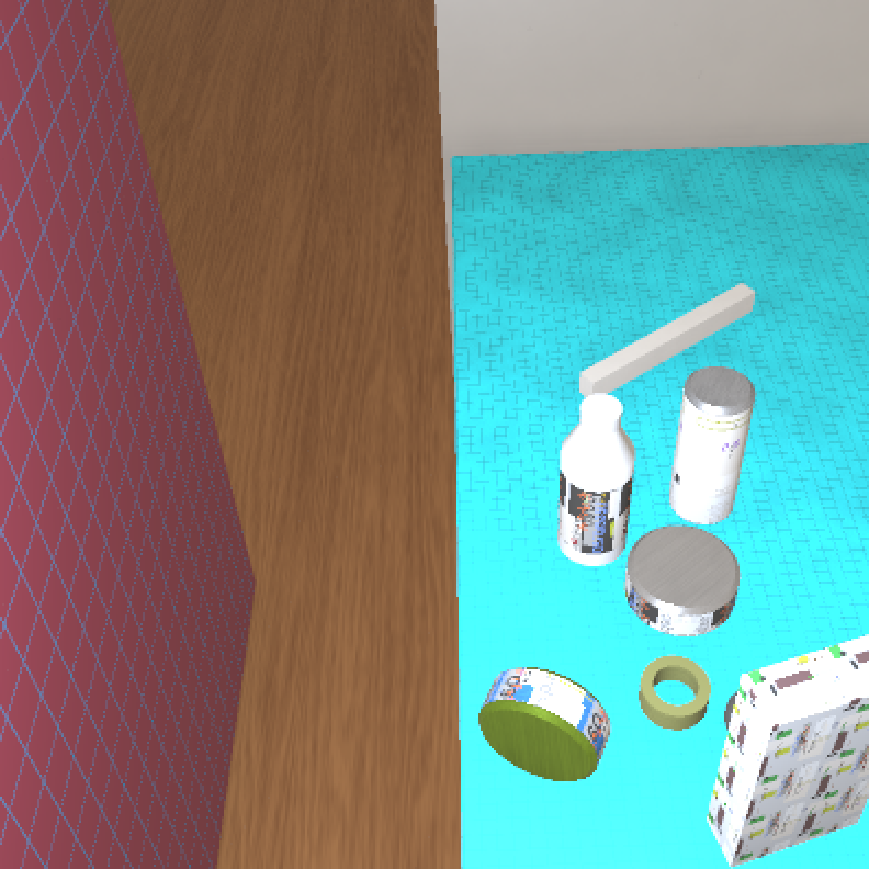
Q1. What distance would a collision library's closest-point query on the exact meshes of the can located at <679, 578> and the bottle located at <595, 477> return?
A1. 1.4 cm.

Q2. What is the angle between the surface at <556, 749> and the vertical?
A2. 0°.

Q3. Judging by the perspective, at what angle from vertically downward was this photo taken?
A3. 44°.

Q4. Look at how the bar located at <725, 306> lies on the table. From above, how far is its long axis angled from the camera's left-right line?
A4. 35°.

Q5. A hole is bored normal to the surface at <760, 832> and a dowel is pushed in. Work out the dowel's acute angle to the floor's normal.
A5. 90°.

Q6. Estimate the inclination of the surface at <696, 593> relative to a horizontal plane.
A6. 0°.

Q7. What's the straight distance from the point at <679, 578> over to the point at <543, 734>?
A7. 18.1 cm.

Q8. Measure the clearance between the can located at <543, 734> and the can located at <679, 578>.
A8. 11.0 cm.

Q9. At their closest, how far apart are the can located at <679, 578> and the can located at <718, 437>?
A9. 2.6 cm.

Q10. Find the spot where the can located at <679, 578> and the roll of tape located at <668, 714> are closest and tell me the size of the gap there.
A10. 2.7 cm.

